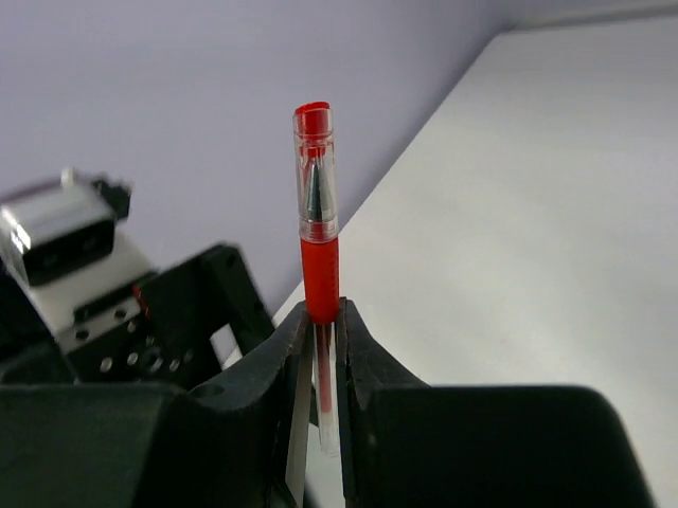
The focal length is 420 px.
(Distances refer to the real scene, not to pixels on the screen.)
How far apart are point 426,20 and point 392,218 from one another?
33.0cm

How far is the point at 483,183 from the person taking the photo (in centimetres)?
54.8

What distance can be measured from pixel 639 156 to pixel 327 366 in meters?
0.44

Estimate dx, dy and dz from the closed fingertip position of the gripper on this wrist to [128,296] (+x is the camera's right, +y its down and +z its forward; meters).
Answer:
(-0.110, 0.002, 0.076)

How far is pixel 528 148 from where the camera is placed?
1.734 ft

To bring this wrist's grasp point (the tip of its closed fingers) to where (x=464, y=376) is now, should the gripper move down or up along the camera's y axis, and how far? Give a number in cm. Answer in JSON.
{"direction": "down", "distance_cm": 10.2}

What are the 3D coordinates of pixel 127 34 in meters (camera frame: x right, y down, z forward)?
(-0.264, -0.276, 0.512)

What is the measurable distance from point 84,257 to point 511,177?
47.6 cm

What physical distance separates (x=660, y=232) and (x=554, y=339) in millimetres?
132

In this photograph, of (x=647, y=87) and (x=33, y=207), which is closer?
(x=33, y=207)

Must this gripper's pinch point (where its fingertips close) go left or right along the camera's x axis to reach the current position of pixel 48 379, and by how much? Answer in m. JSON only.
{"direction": "left", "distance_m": 0.124}

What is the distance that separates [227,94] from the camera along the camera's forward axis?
0.59 m

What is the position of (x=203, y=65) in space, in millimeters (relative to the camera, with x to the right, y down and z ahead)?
(-185, -259, 560)

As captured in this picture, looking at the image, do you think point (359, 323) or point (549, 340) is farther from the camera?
point (549, 340)

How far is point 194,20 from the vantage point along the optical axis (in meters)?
0.54

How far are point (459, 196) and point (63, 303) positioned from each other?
0.48m

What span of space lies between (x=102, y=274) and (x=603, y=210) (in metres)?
0.44

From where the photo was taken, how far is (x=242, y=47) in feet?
1.88

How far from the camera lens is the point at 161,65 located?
0.54 metres

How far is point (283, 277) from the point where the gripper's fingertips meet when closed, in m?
0.59

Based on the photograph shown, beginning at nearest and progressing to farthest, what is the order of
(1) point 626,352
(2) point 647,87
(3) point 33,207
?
1. (3) point 33,207
2. (1) point 626,352
3. (2) point 647,87

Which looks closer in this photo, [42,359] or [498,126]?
[42,359]

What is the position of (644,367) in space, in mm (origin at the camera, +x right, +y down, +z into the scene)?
(238, 87, 324)

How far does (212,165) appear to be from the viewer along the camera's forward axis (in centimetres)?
61.3

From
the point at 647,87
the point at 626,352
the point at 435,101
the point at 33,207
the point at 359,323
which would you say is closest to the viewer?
the point at 359,323

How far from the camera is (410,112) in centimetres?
71.8

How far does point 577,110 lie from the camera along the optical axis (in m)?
0.51
